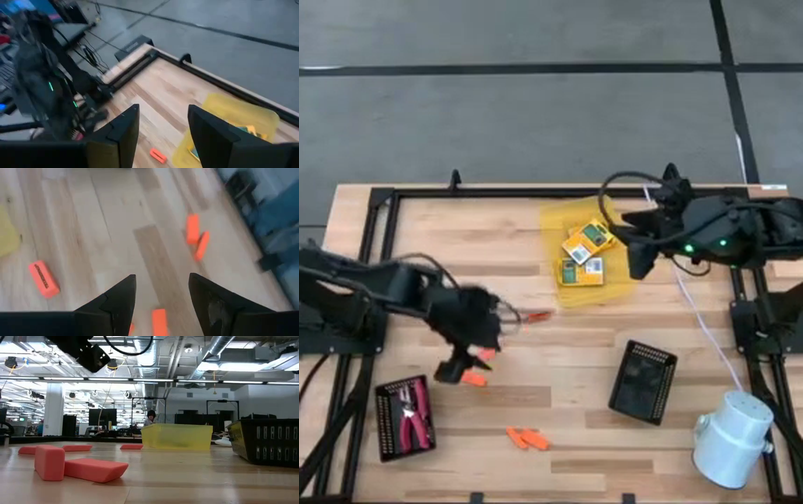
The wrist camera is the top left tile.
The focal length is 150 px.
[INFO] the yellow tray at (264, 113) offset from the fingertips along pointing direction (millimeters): 274
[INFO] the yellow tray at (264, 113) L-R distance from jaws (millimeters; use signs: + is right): 312
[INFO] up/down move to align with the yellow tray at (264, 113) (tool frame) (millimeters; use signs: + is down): 170
